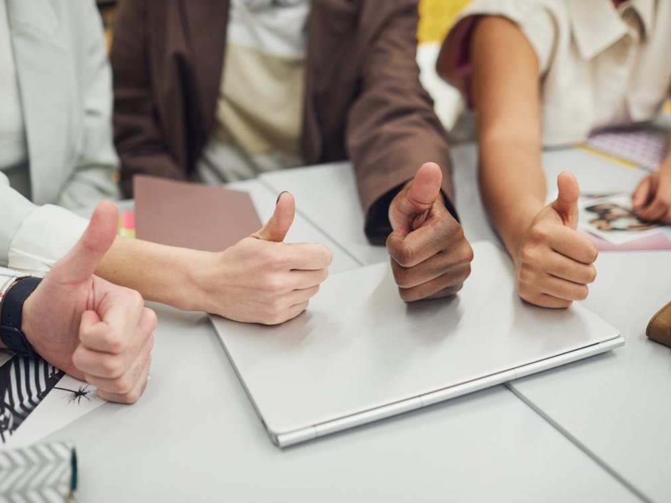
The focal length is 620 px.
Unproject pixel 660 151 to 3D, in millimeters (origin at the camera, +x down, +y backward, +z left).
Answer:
(-188, -1162, -614)

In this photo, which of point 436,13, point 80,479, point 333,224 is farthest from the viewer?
point 436,13

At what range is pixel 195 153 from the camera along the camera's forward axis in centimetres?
131

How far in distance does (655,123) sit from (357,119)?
0.70 m

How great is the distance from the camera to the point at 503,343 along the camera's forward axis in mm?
593

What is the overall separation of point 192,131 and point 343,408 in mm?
916

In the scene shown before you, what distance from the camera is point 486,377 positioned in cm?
55

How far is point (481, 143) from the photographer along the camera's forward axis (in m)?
1.01

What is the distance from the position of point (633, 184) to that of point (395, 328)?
24.8 inches

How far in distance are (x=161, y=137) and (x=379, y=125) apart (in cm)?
50

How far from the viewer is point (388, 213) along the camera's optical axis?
839mm

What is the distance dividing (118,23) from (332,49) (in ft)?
1.39

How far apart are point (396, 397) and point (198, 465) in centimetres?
17

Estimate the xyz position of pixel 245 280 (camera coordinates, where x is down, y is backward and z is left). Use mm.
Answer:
(28, -616, 89)

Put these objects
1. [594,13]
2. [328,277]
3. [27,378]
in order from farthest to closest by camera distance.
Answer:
[594,13] → [328,277] → [27,378]

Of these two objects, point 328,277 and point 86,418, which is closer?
point 86,418

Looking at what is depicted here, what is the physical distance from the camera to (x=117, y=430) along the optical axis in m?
0.51

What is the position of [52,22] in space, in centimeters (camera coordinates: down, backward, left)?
(-34, -91, 41)

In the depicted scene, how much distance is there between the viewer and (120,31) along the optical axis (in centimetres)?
121

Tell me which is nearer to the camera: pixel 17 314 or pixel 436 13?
pixel 17 314

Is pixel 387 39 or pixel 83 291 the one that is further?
pixel 387 39

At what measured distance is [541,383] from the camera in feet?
1.87

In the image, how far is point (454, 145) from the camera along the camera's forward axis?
3.98ft
